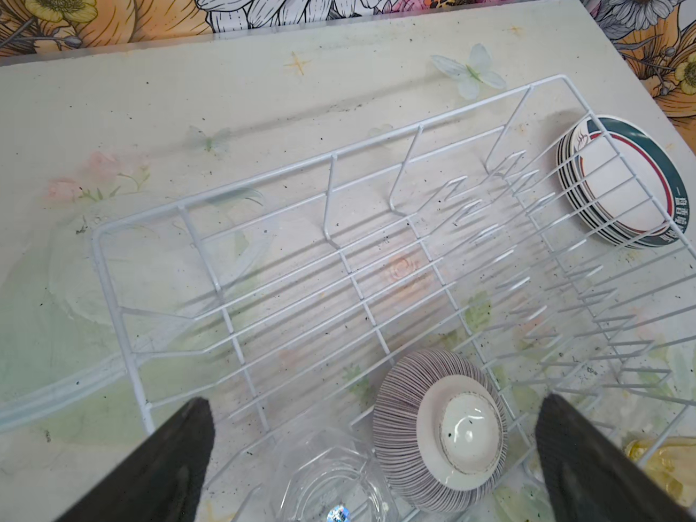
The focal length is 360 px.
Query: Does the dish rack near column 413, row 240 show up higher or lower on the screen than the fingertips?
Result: higher
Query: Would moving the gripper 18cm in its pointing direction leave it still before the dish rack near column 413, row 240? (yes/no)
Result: yes
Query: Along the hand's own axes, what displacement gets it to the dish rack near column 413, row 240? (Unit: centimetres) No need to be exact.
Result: right by 4cm, then down by 11cm, then forward by 28cm
